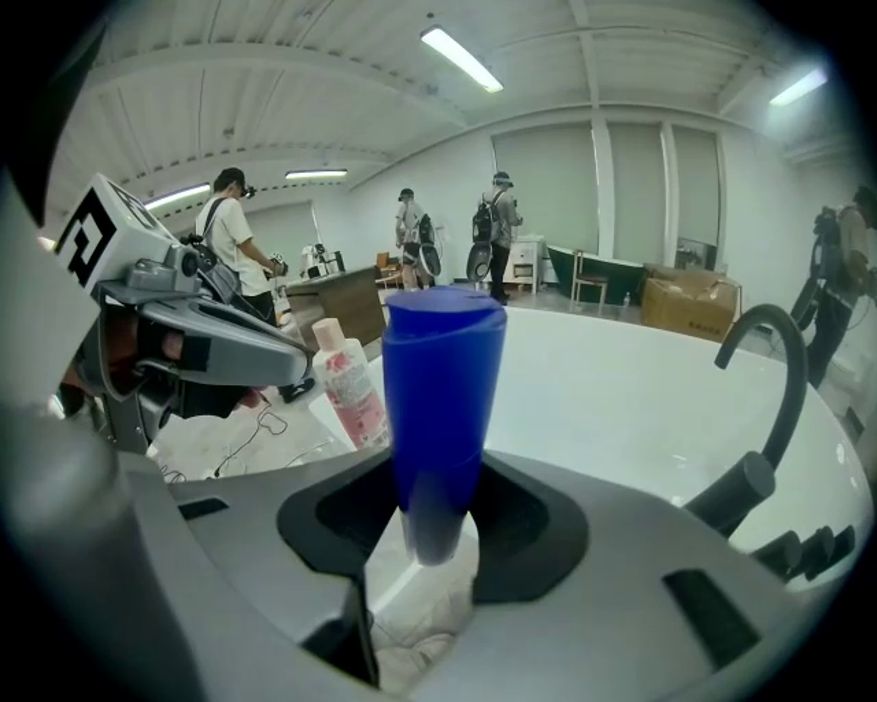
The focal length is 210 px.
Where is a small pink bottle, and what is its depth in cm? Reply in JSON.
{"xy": [339, 362], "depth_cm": 22.7}
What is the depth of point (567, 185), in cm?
232.4
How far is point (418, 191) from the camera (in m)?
3.584
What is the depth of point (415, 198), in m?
3.681
